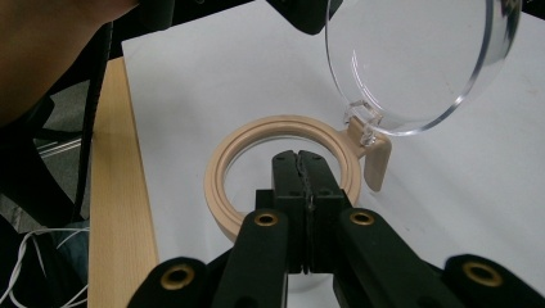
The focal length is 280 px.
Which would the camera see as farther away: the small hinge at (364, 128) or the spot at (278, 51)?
The spot at (278, 51)
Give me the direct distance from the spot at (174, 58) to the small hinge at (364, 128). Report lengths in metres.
0.329 metres
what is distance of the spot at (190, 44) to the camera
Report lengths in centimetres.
40.7 centimetres
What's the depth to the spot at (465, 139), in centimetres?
25.2 centimetres
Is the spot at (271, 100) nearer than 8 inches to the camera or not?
No
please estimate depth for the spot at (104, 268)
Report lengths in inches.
8.7 inches
